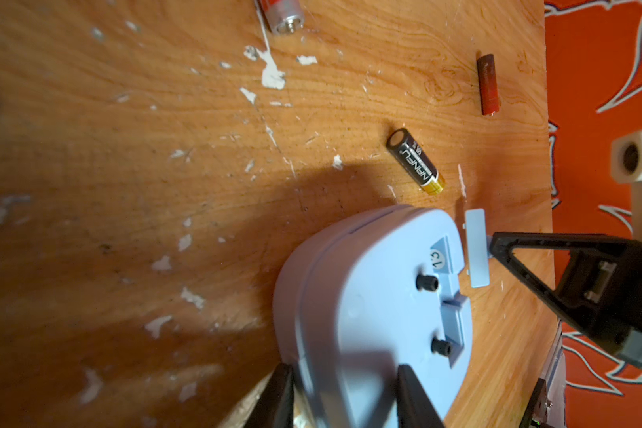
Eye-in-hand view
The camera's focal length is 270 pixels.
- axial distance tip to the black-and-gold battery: 9.4 cm
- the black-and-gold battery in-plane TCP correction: Right 3.9 cm, up 4.7 cm
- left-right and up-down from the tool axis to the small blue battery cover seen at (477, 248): Right 10.2 cm, down 2.4 cm
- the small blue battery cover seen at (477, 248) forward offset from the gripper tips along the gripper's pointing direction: 12.4 cm
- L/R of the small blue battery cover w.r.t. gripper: Right
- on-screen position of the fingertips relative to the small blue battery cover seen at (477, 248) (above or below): Below
